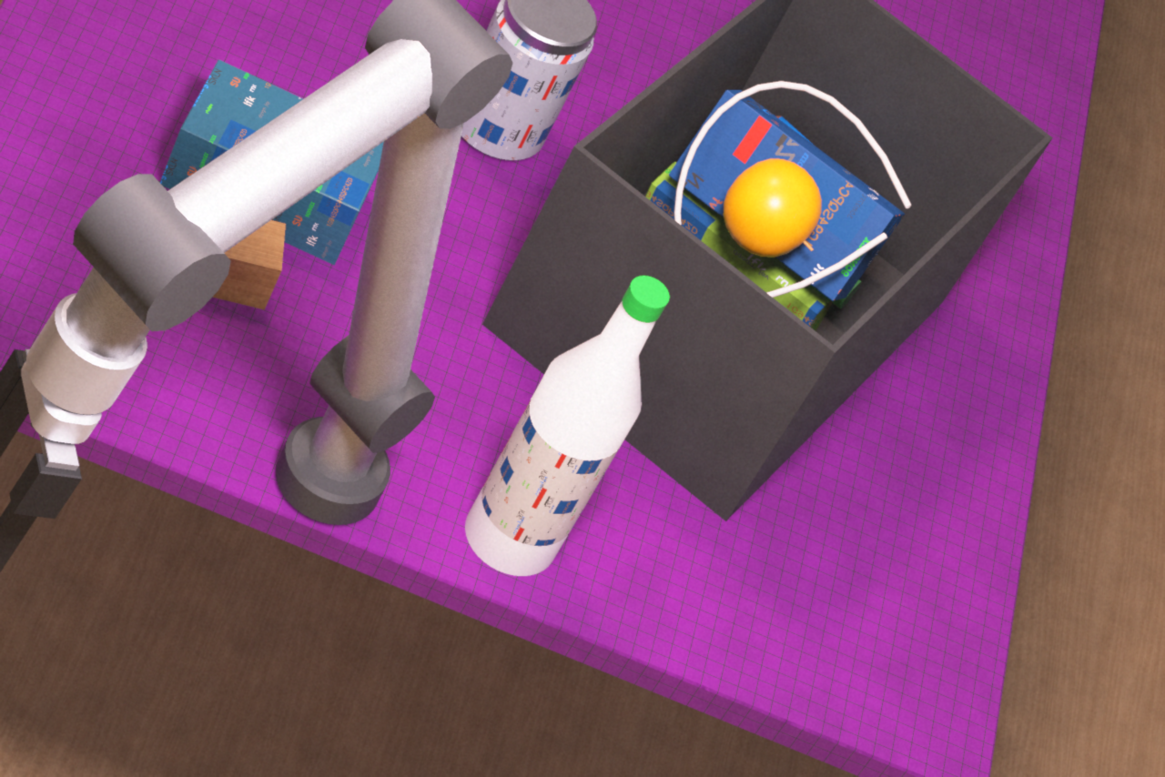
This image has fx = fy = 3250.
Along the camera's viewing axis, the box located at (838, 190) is 8.7 feet out.
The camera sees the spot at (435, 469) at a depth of 8.4 feet.
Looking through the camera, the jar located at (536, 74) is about 9.0 feet away.
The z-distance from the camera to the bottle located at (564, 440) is 7.9 feet.
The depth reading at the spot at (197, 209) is 6.3 feet.
